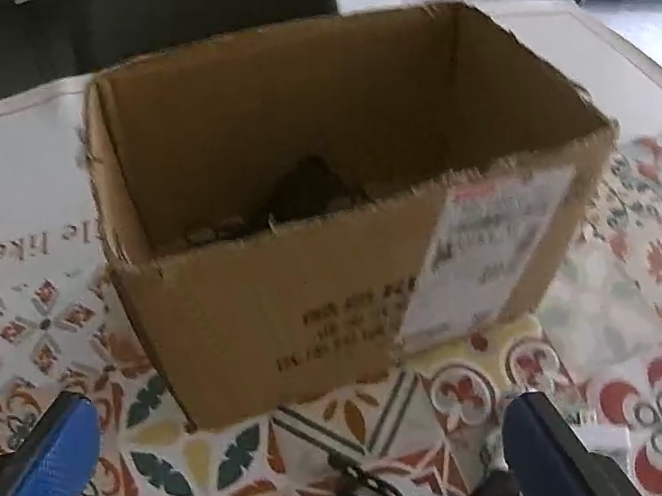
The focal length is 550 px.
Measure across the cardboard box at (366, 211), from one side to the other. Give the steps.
Actual size ≈ 19.9 cm
Edge pixels: (307, 20), (410, 351)
Apparent size = sqrt((410 - 307)^2 + (351 - 20)^2) = 347 px
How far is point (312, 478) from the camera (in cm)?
28.5
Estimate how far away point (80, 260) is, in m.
0.398
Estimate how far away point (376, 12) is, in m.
0.308
